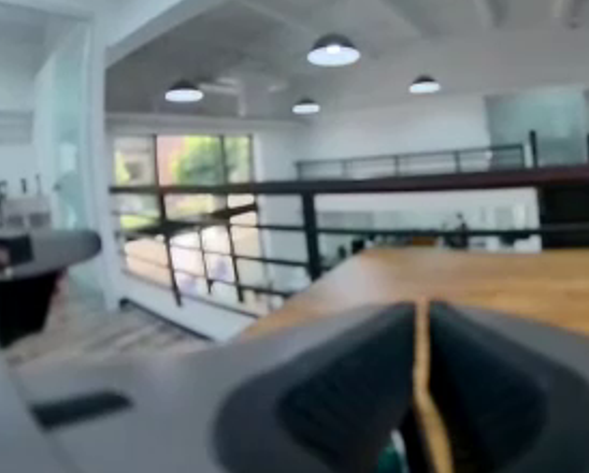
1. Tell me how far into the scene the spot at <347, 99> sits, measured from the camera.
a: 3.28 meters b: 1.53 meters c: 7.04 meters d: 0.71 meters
c
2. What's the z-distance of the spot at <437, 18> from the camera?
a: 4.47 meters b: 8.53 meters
a
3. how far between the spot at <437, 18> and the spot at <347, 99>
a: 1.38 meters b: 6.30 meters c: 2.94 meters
c
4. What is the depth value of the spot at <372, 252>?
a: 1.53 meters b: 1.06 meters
b
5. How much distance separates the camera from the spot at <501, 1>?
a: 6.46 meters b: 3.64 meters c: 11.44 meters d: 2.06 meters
b
